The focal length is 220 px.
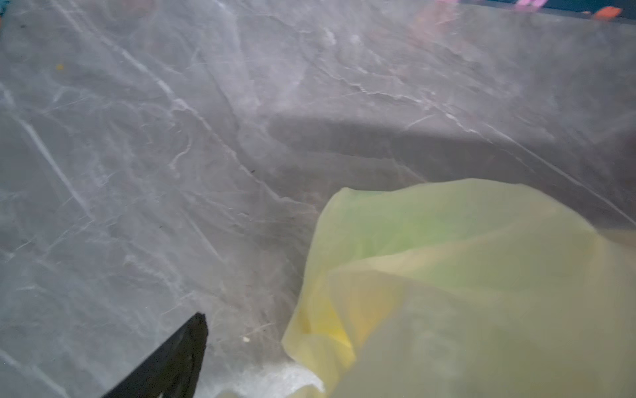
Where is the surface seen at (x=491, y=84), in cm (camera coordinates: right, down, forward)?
(23.3, -13.7, 27.8)

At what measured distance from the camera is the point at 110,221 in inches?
8.31

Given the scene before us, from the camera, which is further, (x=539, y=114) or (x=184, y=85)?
(x=539, y=114)

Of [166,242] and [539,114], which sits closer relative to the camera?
[166,242]

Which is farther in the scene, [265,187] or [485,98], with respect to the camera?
[485,98]

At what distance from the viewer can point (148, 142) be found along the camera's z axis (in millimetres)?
231

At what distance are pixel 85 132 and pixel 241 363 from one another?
0.867 feet

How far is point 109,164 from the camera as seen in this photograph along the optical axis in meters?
0.22

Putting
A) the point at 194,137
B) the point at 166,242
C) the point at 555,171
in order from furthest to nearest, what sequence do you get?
the point at 555,171
the point at 194,137
the point at 166,242

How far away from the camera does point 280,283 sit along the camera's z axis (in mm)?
209

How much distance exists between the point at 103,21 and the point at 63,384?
348 mm

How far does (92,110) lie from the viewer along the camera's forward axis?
0.769 ft

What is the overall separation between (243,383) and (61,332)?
16.0 centimetres

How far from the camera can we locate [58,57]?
246 mm

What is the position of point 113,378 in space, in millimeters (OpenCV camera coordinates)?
(-159, 138, 184)

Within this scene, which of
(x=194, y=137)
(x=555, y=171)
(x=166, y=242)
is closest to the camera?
(x=166, y=242)

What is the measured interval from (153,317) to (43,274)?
105 millimetres

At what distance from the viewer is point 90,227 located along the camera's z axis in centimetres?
20.9

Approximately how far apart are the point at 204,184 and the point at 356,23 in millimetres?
265

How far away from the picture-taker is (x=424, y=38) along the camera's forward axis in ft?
0.94

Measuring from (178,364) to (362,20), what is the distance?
0.36m

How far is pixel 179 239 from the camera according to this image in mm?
212

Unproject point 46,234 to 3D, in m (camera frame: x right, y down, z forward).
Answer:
(-0.239, 0.029, 0.205)
